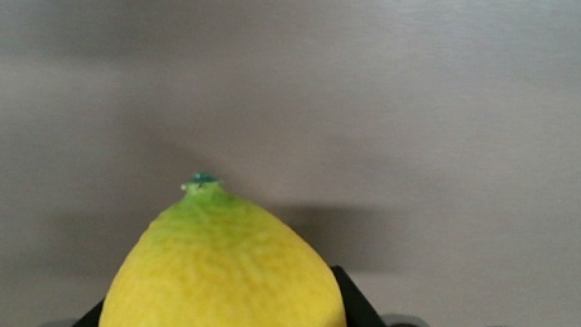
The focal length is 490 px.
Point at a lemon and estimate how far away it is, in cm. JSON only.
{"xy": [224, 307], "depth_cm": 9.6}
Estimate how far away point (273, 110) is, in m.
0.173
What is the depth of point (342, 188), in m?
0.179
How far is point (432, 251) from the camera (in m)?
0.184
